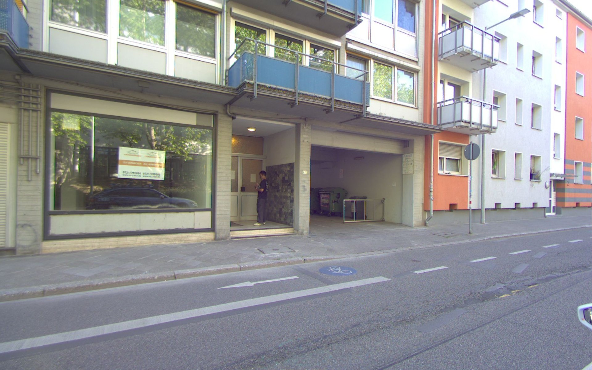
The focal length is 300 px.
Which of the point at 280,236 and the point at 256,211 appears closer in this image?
the point at 280,236

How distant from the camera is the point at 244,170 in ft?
36.6

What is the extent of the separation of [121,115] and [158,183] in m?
14.2

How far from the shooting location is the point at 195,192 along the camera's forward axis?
9.78 metres

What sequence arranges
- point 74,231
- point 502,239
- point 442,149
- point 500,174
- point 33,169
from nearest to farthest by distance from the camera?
point 33,169, point 74,231, point 502,239, point 442,149, point 500,174

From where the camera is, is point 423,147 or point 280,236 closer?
point 280,236

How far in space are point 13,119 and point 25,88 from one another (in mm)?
643

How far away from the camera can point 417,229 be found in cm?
1109

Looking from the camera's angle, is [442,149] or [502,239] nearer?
[502,239]

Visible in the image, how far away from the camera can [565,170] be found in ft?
62.3

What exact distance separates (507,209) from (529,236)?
6.25 metres

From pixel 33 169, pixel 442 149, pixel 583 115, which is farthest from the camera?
pixel 583 115

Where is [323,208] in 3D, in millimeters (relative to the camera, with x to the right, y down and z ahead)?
(1320, 1057, 15870)

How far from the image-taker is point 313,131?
10354 millimetres

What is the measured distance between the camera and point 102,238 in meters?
6.95

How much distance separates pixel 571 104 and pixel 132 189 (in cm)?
2864

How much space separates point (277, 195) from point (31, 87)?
6799mm

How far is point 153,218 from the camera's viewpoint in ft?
24.6

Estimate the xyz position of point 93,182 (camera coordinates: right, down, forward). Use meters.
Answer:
(-12.41, -0.24, 18.42)

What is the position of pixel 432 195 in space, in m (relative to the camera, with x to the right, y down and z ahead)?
(5.54, 0.31, 12.50)

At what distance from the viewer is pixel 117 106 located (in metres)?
7.06

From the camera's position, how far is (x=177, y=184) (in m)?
13.4

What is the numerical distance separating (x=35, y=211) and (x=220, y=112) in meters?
4.54
